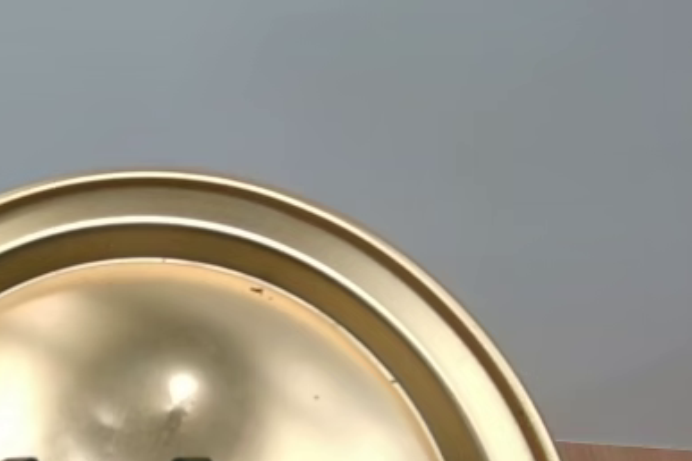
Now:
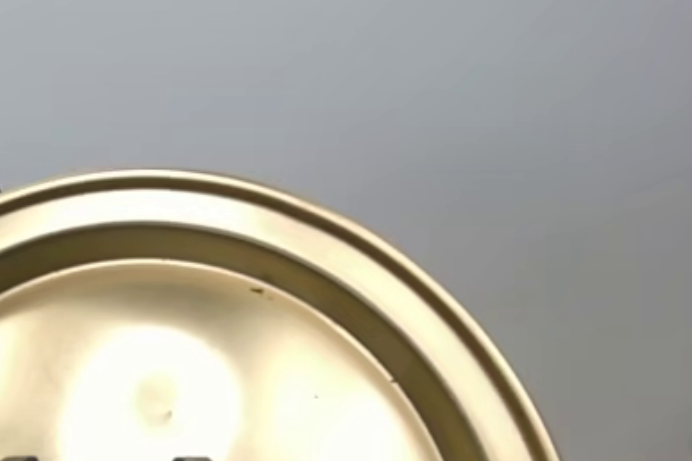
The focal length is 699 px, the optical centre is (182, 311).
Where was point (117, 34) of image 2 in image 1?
out of view
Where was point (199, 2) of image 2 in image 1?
out of view
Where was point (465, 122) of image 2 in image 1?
out of view
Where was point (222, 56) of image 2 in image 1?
out of view
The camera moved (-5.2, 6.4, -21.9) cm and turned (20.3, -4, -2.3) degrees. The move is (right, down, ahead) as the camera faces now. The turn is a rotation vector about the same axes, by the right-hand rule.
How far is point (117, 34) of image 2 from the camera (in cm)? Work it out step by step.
Match in image 1: out of view, so can't triangulate
Depth: about 55.6 cm
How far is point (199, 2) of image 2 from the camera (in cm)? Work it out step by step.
Match in image 1: out of view, so can't triangulate
Depth: about 52.3 cm
